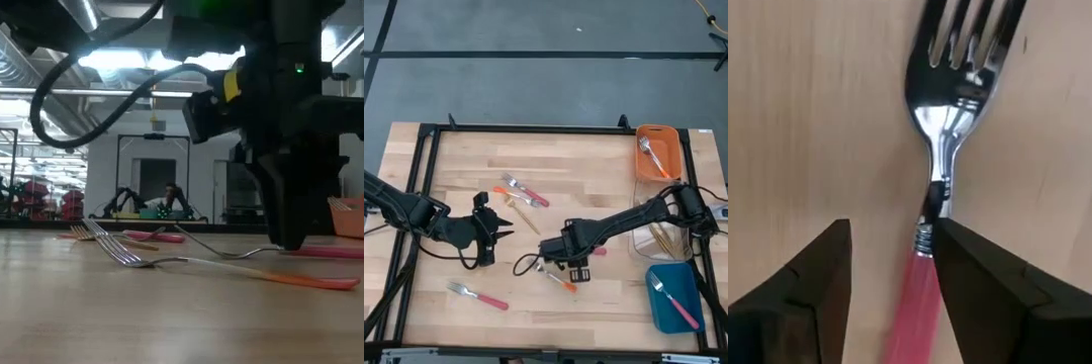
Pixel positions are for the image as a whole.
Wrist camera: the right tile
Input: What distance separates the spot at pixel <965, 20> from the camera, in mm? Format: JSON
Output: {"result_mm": 101}
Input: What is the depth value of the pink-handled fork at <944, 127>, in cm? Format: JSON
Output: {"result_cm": 10.9}
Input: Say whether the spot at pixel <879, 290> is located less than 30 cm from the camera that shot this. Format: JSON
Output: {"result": true}
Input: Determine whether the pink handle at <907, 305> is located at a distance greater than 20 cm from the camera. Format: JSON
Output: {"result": false}
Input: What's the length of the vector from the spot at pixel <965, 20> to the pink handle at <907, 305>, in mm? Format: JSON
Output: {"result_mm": 94}
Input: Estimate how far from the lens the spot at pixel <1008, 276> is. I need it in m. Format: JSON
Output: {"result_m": 0.074}
